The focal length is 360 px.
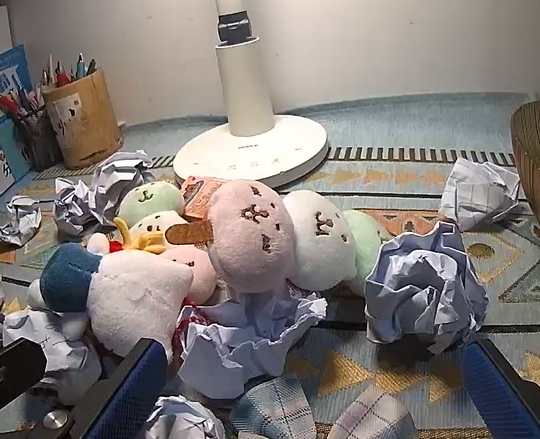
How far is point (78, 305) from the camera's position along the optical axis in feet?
0.511

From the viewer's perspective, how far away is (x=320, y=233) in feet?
0.557

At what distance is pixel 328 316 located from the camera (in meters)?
0.195

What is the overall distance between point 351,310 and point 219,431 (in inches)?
4.08

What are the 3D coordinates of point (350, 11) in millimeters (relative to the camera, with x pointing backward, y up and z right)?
(-347, 232, 82)

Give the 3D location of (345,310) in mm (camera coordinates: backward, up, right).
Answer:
(-196, -51, 42)

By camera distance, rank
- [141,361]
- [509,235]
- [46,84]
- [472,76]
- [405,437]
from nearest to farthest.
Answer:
[141,361], [405,437], [509,235], [472,76], [46,84]

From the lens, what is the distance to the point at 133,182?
0.296m

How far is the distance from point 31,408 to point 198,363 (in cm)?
13.8

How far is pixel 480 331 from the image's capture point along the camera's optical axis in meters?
0.163

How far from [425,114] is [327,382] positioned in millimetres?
332

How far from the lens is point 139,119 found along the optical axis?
19.91 inches

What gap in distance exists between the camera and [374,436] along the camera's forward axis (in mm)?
122

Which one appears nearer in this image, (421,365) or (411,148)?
(421,365)

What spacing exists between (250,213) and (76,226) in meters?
0.222

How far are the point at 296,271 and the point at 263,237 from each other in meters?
0.027

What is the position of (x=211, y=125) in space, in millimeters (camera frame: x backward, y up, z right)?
(-468, 125, -80)

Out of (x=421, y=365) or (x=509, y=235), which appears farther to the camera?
(x=509, y=235)

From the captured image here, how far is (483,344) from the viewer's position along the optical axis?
90 mm

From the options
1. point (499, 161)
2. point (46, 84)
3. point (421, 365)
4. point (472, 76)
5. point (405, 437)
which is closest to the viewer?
point (405, 437)

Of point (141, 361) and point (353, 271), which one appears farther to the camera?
point (353, 271)

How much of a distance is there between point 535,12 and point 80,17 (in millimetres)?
595

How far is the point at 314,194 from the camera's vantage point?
18.5 centimetres
